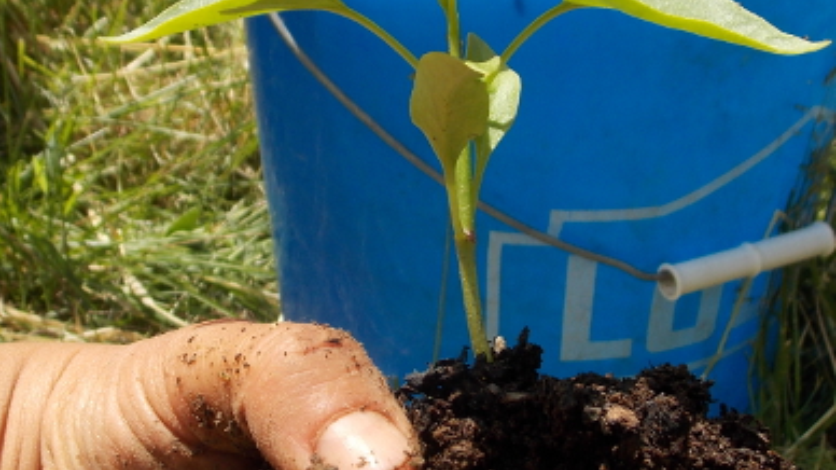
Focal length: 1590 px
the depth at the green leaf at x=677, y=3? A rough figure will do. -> 27 centimeters.
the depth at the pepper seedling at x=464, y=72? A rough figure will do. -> 28 centimeters.
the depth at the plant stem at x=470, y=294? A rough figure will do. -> 32 centimeters.
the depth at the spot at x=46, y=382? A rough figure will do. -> 40 centimeters.
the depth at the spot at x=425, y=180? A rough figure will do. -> 42 centimeters.
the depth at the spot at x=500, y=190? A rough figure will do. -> 41 centimeters.
